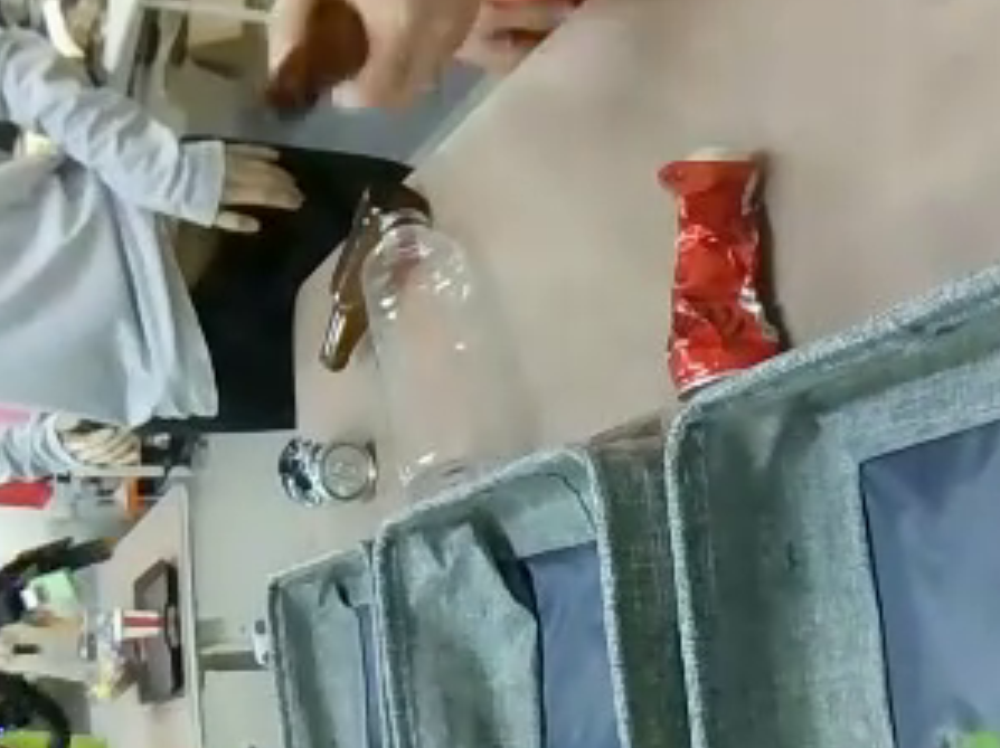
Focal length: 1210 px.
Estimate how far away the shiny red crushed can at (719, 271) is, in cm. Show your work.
Physical span ≈ 4.6 cm
Edge pixels: (674, 274), (765, 269)
Span in the image = √((765 - 674)² + (274 - 269)²) = 91 px
Distance from the camera = focal length · physical span / span in the image = 1210 · 4.6 / 91 = 61.2 cm
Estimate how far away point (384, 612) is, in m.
0.808
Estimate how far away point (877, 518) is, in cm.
52.1
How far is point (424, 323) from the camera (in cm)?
98.0
